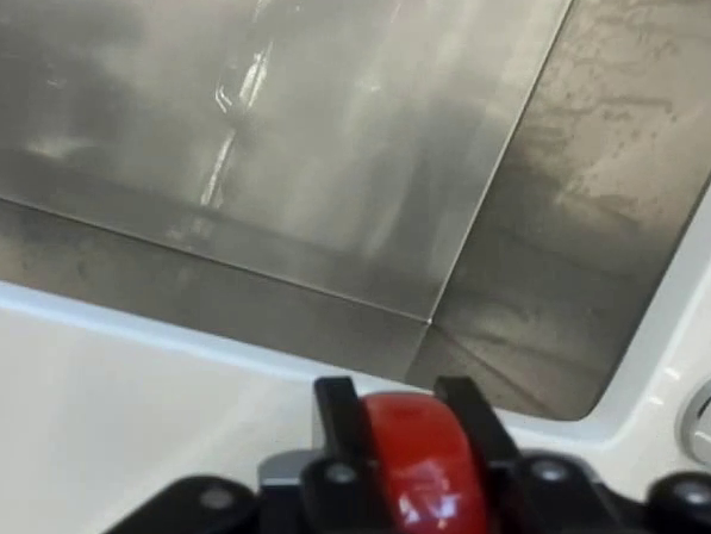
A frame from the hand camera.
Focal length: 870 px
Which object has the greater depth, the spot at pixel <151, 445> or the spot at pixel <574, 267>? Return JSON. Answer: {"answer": "spot at pixel <574, 267>"}
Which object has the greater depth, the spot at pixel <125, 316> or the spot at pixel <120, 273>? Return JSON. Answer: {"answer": "spot at pixel <120, 273>"}
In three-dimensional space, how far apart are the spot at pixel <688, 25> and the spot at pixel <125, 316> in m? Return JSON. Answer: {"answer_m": 0.299}
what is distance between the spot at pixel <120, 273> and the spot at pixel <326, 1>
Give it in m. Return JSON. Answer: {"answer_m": 0.178}
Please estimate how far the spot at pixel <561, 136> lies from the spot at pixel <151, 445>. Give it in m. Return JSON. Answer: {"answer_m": 0.289}
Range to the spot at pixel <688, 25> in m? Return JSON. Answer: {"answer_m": 0.433}
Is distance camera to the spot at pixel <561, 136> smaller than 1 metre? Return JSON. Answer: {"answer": true}
